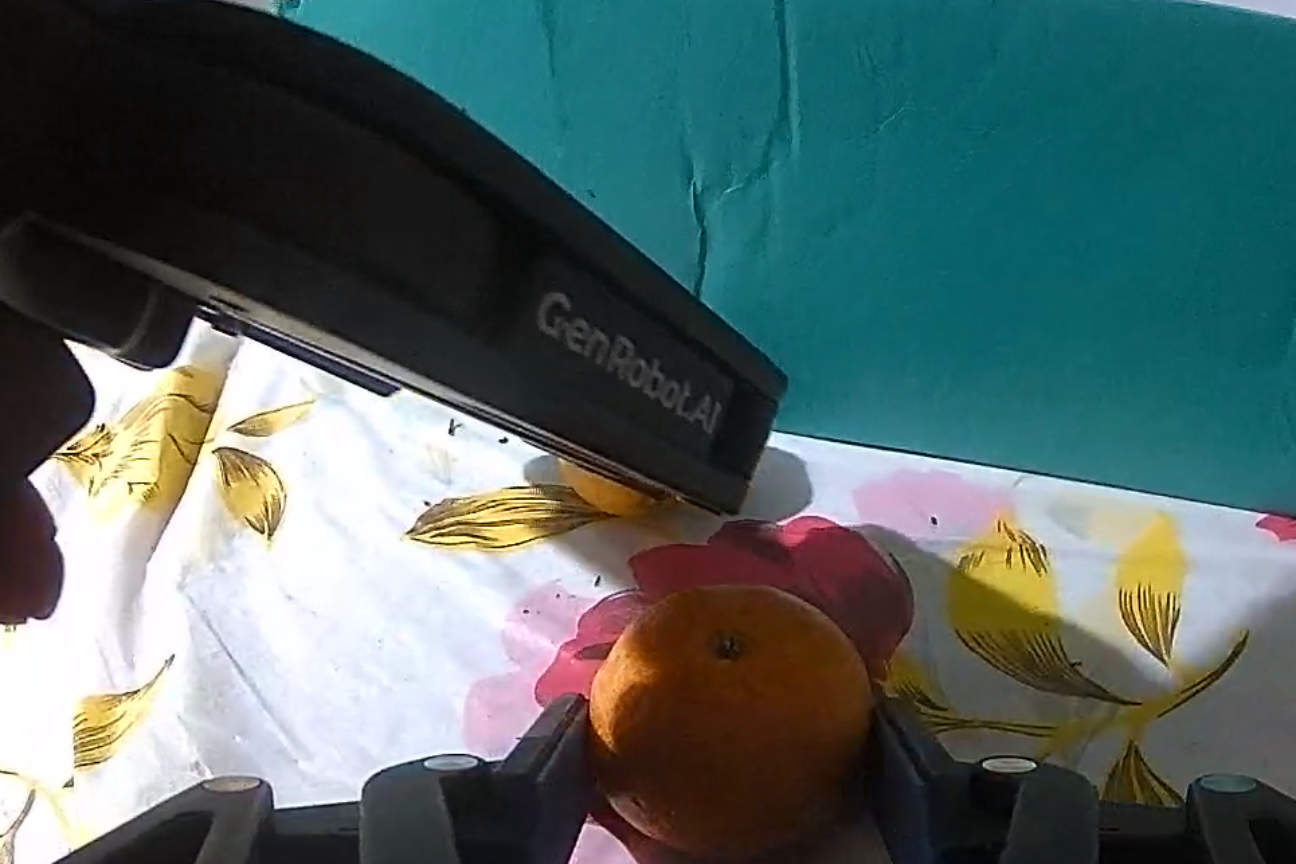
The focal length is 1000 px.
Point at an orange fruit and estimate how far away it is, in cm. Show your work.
Location: (729, 704)
Opposite edges: (590, 722), (869, 722)
Size in pixels = 869 - 590 = 279 px
Real size: about 3.6 cm
Depth = focal length * real size / size in pixels = 1000 * 3.6 / 279 = 12.9 cm
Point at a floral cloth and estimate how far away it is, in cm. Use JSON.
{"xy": [320, 583], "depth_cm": 20.8}
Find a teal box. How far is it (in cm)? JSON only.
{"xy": [1073, 178], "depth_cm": 17.1}
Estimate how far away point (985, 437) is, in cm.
21.7
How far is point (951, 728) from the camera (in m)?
0.17
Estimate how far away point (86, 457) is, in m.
0.25
